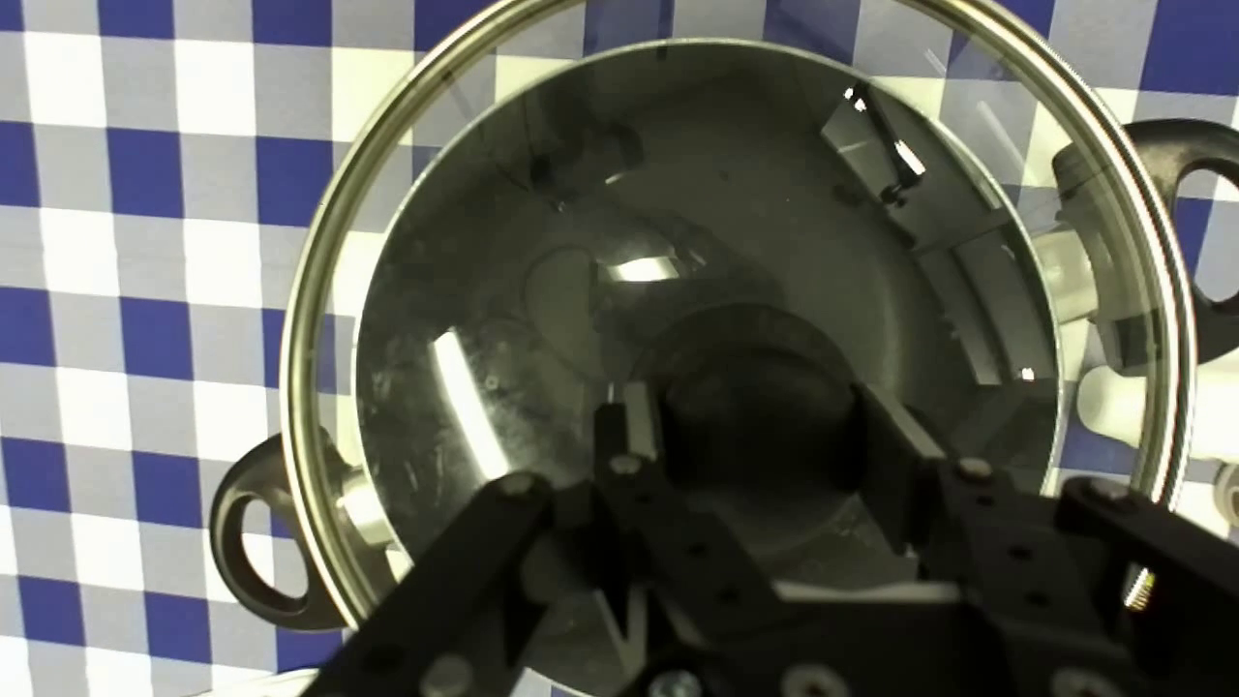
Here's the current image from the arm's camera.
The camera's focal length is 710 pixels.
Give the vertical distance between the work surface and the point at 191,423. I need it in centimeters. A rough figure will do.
0
